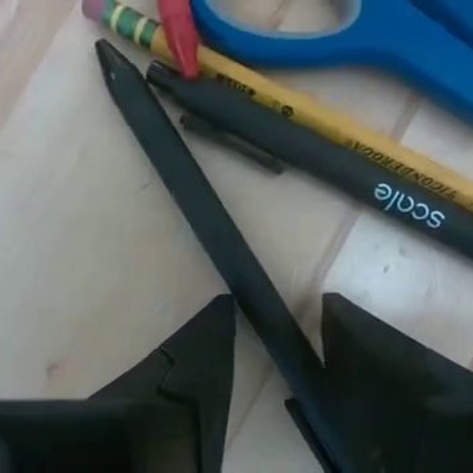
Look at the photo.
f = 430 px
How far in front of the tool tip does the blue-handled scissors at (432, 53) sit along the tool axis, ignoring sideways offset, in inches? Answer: 0.3 inches
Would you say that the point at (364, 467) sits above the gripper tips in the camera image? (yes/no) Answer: No
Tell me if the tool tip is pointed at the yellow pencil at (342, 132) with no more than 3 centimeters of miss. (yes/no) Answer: No
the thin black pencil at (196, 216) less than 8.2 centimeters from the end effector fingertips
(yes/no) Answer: Yes
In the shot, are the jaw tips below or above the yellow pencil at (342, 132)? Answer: Below
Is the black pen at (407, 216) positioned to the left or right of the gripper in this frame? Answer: Right
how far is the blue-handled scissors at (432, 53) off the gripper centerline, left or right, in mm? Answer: 34 millimeters to the right
